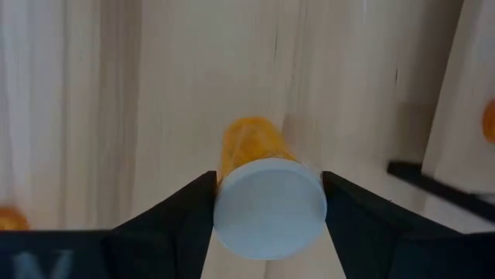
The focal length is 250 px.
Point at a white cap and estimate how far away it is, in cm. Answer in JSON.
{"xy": [271, 204], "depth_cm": 9.5}
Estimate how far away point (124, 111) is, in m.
0.182
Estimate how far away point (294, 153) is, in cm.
20.1
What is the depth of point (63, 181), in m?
0.185
